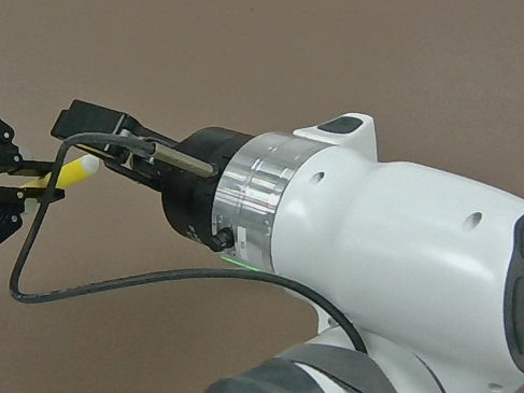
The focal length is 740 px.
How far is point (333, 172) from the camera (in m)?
0.386
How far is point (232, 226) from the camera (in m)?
0.408
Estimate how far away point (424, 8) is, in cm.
91.5
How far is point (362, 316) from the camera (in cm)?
36.1
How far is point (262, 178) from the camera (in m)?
0.401
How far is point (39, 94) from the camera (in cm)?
88.9
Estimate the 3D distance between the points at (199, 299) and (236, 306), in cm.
4.3
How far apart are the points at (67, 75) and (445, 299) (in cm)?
66.5
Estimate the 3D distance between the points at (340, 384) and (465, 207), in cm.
9.9
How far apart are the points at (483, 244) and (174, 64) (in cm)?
62.3
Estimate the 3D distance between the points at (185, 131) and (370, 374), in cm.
57.1
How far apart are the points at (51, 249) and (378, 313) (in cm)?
59.1
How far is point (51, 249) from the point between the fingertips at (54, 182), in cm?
28.5
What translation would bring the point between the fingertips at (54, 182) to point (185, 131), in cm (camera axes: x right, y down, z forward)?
8.2, -4.7, 28.6
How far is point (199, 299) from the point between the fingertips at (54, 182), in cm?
31.2
